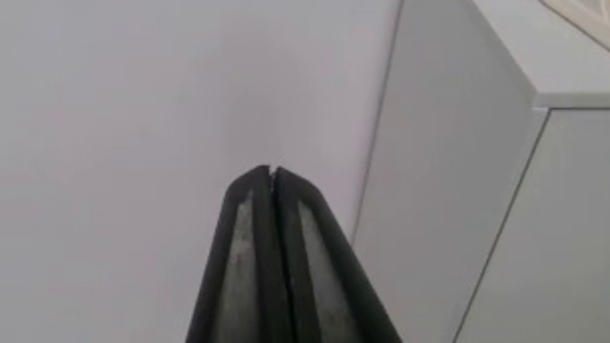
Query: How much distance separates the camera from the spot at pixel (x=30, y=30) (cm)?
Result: Its depth is about 65.5 centimetres.
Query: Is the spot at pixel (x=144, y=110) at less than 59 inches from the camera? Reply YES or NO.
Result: YES
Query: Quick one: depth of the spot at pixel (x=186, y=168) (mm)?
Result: About 791 millimetres from the camera.
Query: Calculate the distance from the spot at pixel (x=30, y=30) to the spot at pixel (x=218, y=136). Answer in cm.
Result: Looks like 24.1 centimetres.
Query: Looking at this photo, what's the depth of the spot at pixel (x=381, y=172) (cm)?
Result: It's 76.0 centimetres away.
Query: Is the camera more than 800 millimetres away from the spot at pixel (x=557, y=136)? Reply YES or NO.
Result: NO
